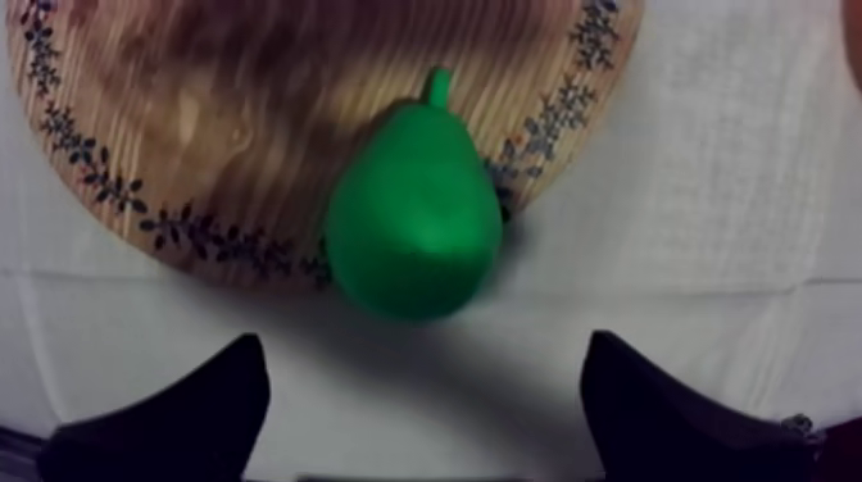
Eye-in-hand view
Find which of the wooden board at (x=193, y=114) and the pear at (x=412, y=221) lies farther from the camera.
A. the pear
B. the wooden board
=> B.
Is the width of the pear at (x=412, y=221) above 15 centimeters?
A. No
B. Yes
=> A.
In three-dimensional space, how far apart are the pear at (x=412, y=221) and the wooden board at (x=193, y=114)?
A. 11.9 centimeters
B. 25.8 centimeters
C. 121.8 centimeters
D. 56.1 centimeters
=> A.
